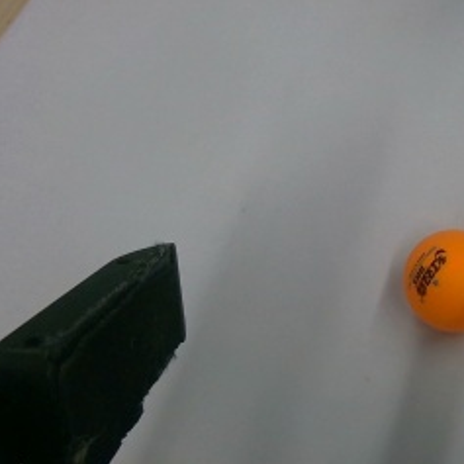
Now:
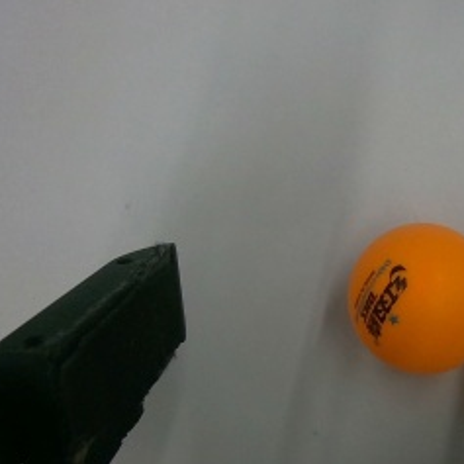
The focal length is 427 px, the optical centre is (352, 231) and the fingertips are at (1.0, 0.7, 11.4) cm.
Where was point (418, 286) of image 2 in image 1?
[453, 263]
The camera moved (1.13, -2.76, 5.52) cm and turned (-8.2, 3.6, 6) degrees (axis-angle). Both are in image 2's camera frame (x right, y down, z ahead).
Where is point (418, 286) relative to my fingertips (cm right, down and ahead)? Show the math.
Match in image 1: (453, 263)
Lens distortion: small
Corrected for the turn = (453, 263) rotated by (8.2, -3.6, -6) degrees = (425, 193)
Parallax in y = 193 - 286 = -93 px
Pixels from centre = 193 - 231 = -38 px
Depth = (focal length * move down - pixels from centre * move ahead) / parallax = (427 * (-2.76) - (-38) * 5.52) / (-93) = (-1178.52 - (-209.76)) / (-93) = -968.76 / (-93) = 10.4 cm
Right of the camera = (x - centre x) * depth / focal length = (418 - 352) * 10.4 / 427 = 1.6 cm
Down from the camera = (y - centre y) * depth / focal length = (286 - 231) * 10.4 / 427 = 1.3 cm
From the fingertips = (right, down, depth) - fingertips = (1.6, 1.3, 10.4) - (1.0, 0.7, 11.4) = (0.6, 0.6, -1.0) cm
Would the fingertips close on that exact spot? yes
